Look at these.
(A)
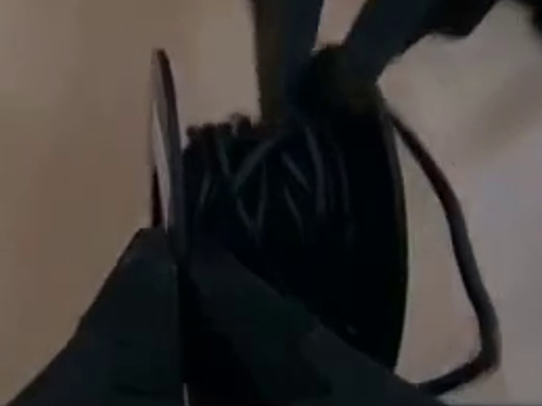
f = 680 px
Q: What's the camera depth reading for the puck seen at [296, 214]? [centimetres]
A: 13.3 centimeters
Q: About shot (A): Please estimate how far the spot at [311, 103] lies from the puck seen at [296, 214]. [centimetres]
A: 2.6 centimeters
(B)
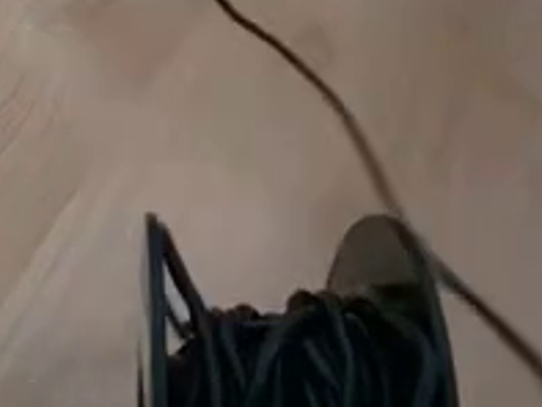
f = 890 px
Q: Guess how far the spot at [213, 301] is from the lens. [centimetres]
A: 20.3 centimeters
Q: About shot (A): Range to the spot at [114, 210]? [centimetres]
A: 20.8 centimeters
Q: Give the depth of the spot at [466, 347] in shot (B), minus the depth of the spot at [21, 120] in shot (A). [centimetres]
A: 3.9 centimeters
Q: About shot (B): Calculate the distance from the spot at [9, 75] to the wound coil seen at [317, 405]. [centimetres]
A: 12.8 centimeters
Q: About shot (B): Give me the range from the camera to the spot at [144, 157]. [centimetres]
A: 21.9 centimeters
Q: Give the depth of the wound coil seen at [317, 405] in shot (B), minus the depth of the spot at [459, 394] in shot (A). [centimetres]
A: -14.2 centimeters
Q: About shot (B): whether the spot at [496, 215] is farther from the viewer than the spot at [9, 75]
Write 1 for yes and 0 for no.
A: 1
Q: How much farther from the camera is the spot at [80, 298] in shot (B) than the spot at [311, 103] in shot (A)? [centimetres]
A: 3.7 centimeters
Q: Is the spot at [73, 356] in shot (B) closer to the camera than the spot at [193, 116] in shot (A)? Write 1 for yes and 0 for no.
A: 1
